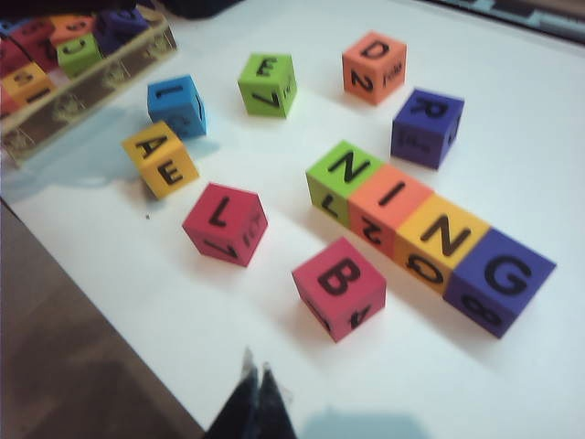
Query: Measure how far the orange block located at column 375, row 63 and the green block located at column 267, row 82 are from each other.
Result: 11.7 centimetres
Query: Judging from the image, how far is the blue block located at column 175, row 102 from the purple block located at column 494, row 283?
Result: 35.8 centimetres
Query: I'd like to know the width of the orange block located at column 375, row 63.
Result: 8.0 centimetres
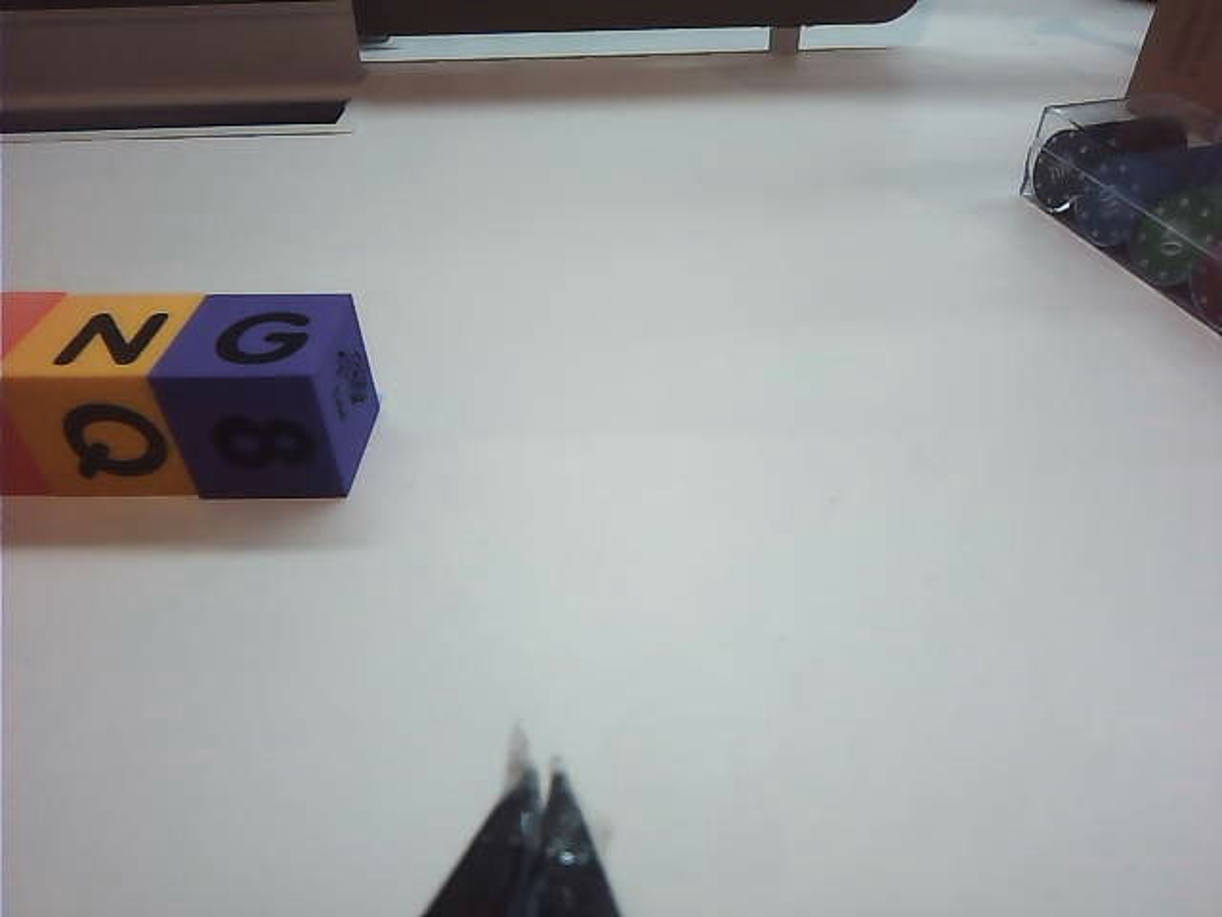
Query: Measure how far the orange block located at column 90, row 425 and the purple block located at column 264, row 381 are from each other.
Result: 6.4 centimetres
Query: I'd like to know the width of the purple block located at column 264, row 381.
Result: 7.2 centimetres
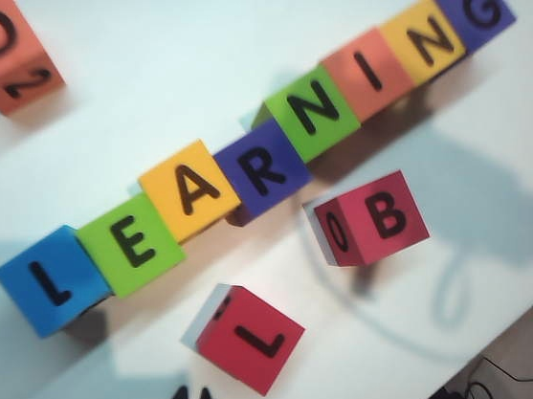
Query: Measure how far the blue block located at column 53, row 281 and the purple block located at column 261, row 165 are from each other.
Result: 15.0 centimetres
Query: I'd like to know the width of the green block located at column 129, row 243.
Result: 4.8 centimetres
